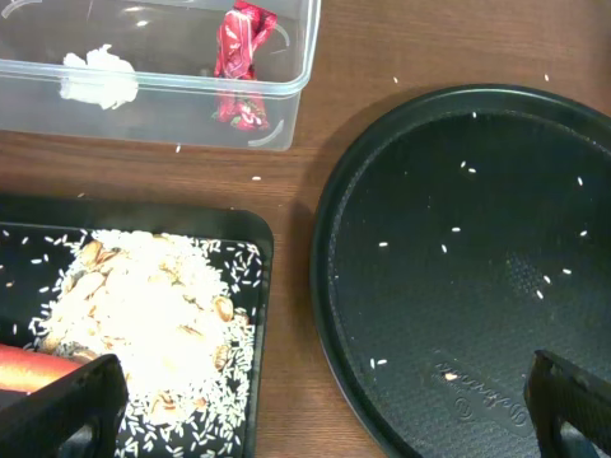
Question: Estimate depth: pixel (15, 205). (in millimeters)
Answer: Approximately 317mm.

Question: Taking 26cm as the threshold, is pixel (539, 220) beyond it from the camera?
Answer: Yes.

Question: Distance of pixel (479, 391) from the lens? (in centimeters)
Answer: Approximately 30.0cm.

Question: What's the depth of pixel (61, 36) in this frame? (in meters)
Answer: Approximately 0.397m.

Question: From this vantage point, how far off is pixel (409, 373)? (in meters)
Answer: Approximately 0.303m.

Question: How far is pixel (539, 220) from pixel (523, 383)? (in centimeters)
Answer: Approximately 14.0cm.

